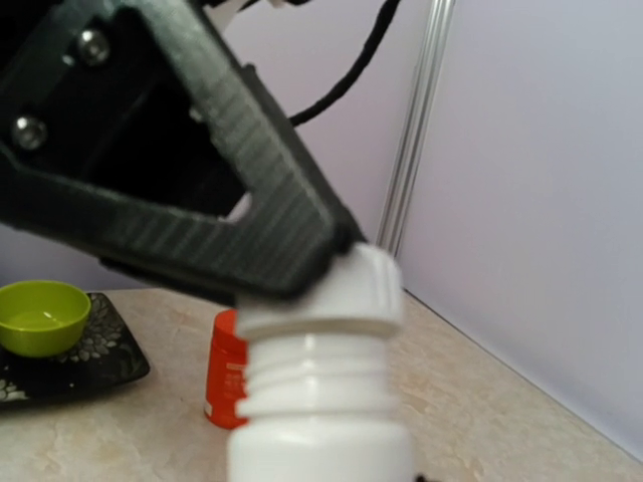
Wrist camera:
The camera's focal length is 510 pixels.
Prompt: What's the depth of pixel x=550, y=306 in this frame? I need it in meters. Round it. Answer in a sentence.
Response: The z-distance from the camera to pixel x=550, y=306 is 0.68 m.

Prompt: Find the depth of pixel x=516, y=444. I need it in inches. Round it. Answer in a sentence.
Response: The range from the camera to pixel x=516, y=444 is 21 in.

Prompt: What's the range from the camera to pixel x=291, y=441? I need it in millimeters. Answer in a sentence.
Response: Relative to the camera, pixel x=291, y=441 sits at a depth of 72 mm.

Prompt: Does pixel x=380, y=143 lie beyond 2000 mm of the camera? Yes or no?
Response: no

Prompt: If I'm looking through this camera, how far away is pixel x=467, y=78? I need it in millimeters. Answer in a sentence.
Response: The depth of pixel x=467, y=78 is 815 mm.

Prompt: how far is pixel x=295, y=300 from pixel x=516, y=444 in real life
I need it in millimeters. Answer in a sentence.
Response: The vector from pixel x=516, y=444 to pixel x=295, y=300 has a length of 552 mm.

